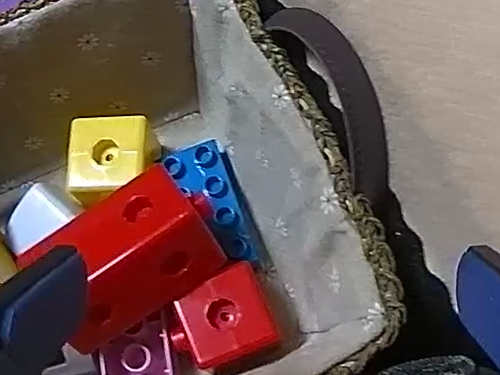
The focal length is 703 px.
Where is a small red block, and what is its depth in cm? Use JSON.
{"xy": [227, 315], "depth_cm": 27.5}
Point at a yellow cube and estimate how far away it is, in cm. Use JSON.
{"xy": [108, 155], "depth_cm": 31.1}
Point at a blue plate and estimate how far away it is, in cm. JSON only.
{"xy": [217, 194], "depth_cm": 30.8}
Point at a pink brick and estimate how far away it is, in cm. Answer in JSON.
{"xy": [141, 361], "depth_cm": 27.8}
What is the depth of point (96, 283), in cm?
24.8
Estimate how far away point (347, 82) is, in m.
0.232
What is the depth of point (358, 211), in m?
0.233
